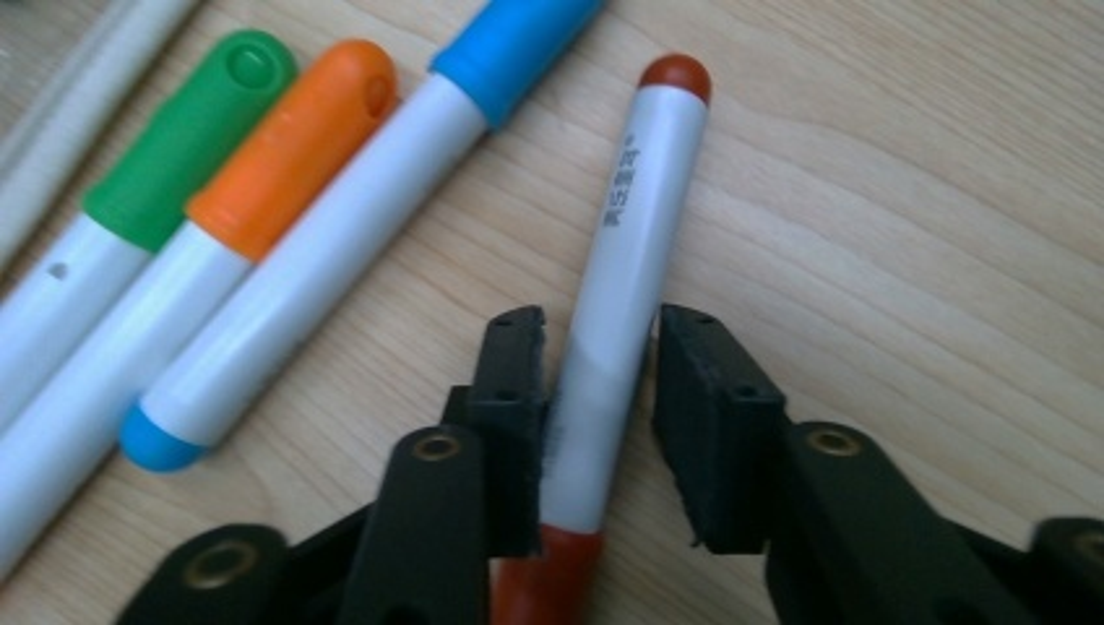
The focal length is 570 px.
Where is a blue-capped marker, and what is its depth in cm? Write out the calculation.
Location: (493, 63)
Edges: (324, 194), (385, 247)
Size in the image = sqrt((385 - 324)^2 + (247 - 194)^2) = 81 px
True size ≈ 1.4 cm
Depth = focal length * true size / size in the image = 570 * 1.4 / 81 = 9.9 cm
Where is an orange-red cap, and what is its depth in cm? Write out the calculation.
Location: (334, 105)
Edges: (218, 238), (382, 53)
Size in the image = sqrt((382 - 218)^2 + (238 - 53)^2) = 247 px
True size ≈ 4.6 cm
Depth = focal length * true size / size in the image = 570 * 4.6 / 247 = 10.6 cm
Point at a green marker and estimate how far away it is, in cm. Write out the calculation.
Location: (212, 110)
Edges: (90, 194), (157, 251)
Size in the image = sqrt((157 - 90)^2 + (251 - 194)^2) = 88 px
True size ≈ 1.5 cm
Depth = focal length * true size / size in the image = 570 * 1.5 / 88 = 9.7 cm
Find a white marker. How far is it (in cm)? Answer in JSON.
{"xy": [542, 587], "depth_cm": 8.1}
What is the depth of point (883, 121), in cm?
11.7
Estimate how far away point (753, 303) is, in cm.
11.3
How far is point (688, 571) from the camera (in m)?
0.11
